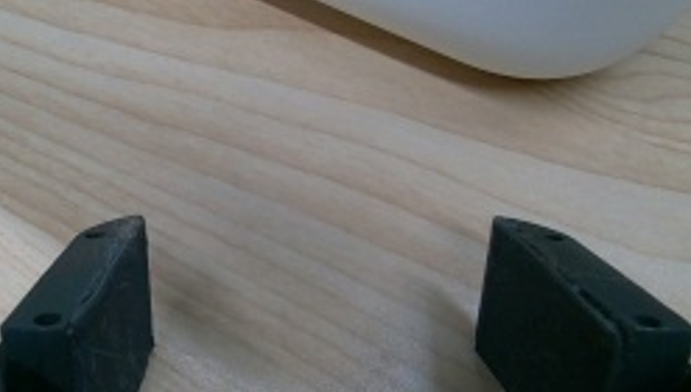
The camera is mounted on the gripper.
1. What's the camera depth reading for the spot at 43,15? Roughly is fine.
6 in
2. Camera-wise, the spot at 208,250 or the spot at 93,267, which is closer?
the spot at 93,267
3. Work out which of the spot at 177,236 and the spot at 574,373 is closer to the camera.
the spot at 574,373
